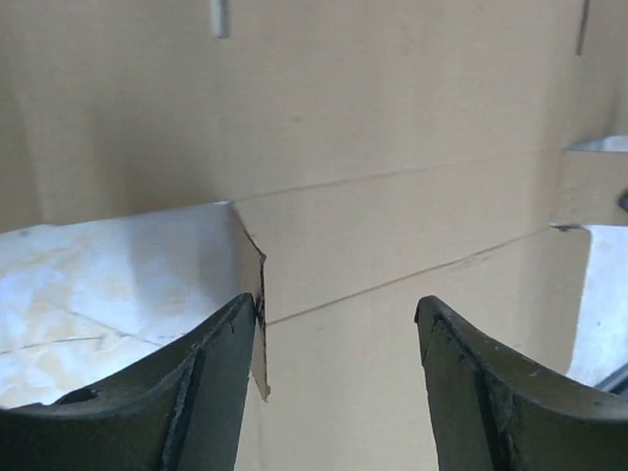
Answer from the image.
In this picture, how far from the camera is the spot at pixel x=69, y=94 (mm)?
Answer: 150 mm
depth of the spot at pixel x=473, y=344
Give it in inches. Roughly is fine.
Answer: 4 in
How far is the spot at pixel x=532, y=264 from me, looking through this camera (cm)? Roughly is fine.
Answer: 34 cm
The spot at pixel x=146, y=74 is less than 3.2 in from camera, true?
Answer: Nope
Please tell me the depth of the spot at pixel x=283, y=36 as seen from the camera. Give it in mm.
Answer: 186 mm
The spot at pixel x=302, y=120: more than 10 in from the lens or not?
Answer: Nope
